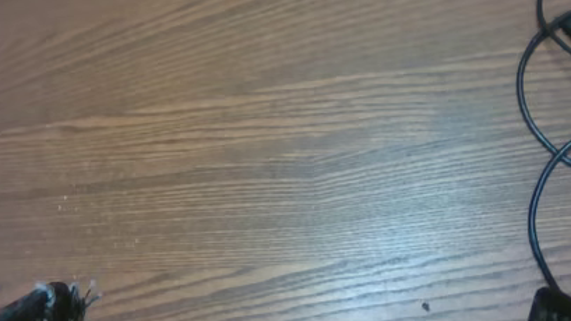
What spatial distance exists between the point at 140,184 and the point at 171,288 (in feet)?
0.339

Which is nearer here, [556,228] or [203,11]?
[556,228]

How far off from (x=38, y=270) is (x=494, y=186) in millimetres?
417

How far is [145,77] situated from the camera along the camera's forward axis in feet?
1.564

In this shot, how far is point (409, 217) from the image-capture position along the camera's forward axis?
0.354 m

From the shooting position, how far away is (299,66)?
0.425 meters

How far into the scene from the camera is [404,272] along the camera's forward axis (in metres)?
0.343

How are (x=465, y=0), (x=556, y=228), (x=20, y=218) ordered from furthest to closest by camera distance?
1. (x=20, y=218)
2. (x=465, y=0)
3. (x=556, y=228)

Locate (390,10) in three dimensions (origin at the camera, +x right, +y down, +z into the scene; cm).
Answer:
(9.8, -14.0, 41.3)

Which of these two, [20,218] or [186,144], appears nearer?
[186,144]

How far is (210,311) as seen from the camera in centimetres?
38.2

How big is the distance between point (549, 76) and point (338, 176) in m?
0.190

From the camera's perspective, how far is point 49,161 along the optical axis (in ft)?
1.580

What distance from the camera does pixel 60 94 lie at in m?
0.506

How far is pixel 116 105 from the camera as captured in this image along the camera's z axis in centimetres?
47.7

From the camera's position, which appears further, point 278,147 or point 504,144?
point 278,147

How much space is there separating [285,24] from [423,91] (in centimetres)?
15.4

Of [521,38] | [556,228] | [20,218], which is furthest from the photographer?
[20,218]

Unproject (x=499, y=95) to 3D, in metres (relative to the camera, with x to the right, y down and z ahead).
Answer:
(0.175, -0.053, 0.360)

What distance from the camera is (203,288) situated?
390mm

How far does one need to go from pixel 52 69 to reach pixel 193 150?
0.719 ft

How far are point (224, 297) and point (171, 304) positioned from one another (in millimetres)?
49

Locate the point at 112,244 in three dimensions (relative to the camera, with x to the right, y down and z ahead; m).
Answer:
(-0.159, 0.077, 0.429)
